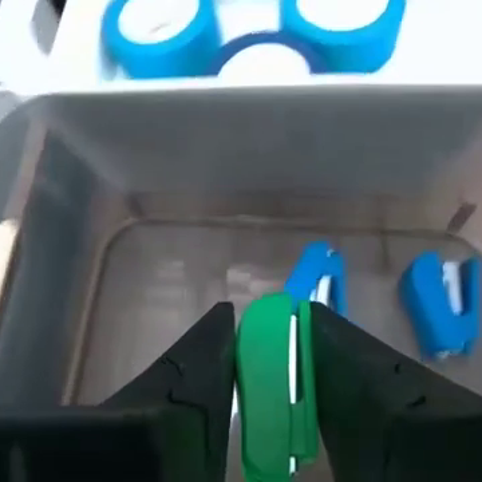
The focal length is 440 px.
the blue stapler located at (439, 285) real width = 2.9 cm.
